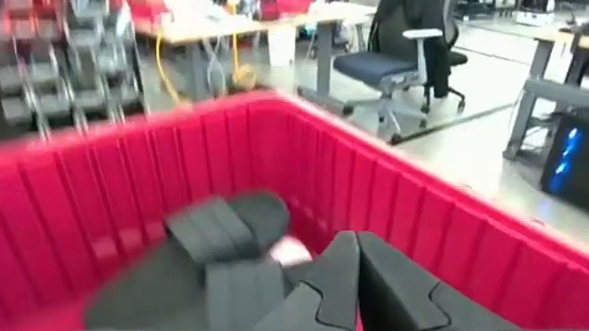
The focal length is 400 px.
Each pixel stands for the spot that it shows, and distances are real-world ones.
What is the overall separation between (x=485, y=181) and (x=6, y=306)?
7.541 feet

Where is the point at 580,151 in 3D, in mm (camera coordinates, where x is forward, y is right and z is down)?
(1989, 1488, -71)

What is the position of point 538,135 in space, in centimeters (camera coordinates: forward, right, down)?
(249.1, 157.4, -19.2)

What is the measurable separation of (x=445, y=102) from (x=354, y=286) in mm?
3570

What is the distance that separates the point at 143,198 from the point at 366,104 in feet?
8.683

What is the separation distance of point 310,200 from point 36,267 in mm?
325

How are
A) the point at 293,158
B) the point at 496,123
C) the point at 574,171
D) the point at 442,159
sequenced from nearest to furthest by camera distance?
the point at 293,158 → the point at 574,171 → the point at 442,159 → the point at 496,123

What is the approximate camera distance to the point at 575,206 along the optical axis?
6.667ft

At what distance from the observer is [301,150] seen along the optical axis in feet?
1.703

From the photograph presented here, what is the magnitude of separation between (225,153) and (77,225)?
0.628ft

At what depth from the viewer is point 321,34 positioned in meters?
3.143

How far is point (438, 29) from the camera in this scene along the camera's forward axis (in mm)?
2437

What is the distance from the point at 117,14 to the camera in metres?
1.909

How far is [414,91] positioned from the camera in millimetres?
3360

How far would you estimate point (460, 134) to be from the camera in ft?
9.166

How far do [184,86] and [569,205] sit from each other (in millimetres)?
2363

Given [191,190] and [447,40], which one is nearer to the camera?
[191,190]

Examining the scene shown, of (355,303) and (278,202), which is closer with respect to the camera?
(355,303)

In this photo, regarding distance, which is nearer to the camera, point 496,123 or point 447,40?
point 447,40

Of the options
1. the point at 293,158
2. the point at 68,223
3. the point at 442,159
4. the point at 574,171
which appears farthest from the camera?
the point at 442,159

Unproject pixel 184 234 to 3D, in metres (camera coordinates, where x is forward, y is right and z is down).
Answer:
(0.413, -0.112, 0.071)

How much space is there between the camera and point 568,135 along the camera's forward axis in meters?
2.022

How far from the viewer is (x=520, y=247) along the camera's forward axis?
289 millimetres
